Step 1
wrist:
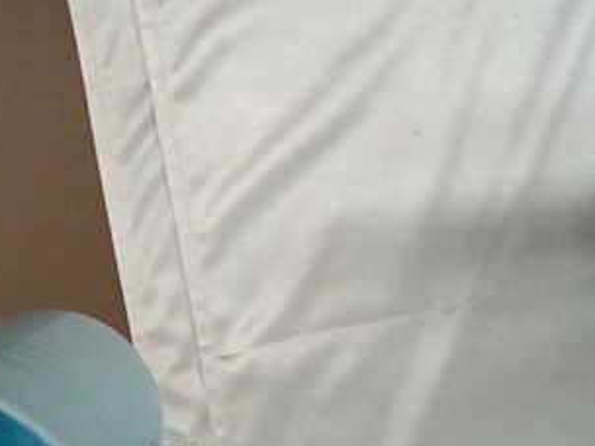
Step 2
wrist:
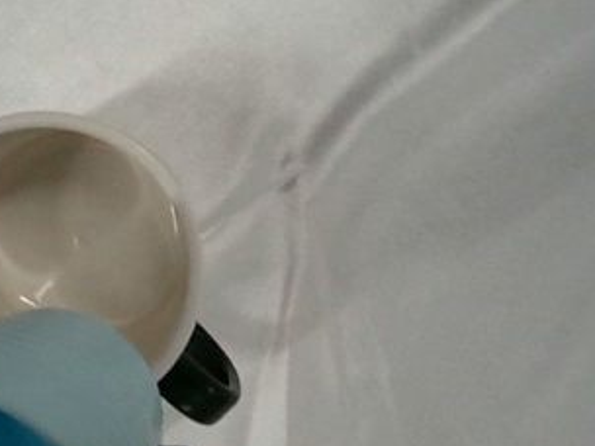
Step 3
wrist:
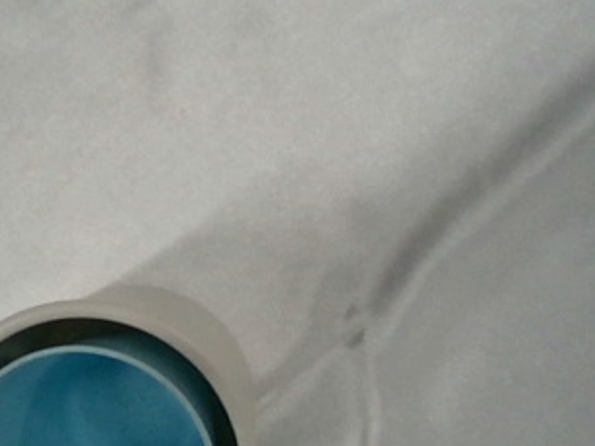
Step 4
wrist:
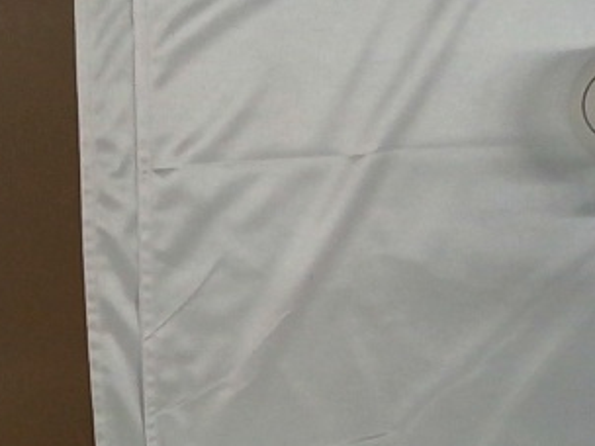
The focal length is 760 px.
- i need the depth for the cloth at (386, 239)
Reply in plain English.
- It's roughly 60.0 cm from the lens.
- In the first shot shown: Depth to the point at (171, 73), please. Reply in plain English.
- 47.3 cm, roughly.
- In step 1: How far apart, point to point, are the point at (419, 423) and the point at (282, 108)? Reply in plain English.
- Around 22.7 cm.
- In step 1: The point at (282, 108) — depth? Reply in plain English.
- Close to 48.1 cm.
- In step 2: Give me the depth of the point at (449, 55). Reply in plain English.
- 31.3 cm from the camera.
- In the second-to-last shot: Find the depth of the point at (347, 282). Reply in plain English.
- Depth: 28.3 cm.
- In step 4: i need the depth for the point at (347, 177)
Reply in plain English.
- 58.5 cm.
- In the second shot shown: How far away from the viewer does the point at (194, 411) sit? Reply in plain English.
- Approximately 24.9 cm.
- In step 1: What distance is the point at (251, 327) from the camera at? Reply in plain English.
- Roughly 50.1 cm from the viewpoint.
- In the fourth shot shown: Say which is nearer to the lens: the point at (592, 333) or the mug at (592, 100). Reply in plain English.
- The mug at (592, 100) is closer to the camera.
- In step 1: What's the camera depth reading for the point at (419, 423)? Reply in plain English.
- The camera is 51.7 cm from the point at (419, 423).
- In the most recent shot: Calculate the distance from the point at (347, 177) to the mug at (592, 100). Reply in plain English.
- The distance is about 17.5 cm.
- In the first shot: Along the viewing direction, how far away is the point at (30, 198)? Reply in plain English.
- It's roughly 48.2 cm from the lens.
